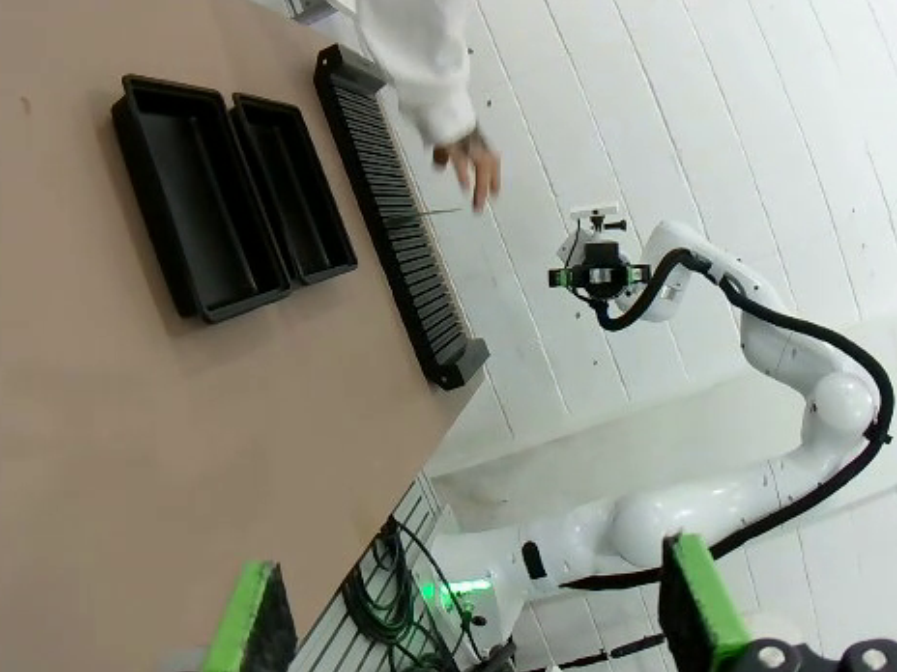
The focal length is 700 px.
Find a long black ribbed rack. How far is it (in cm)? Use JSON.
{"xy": [451, 354], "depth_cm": 93.7}
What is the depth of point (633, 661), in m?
2.167
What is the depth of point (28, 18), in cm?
35.8
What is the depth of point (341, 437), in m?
0.626
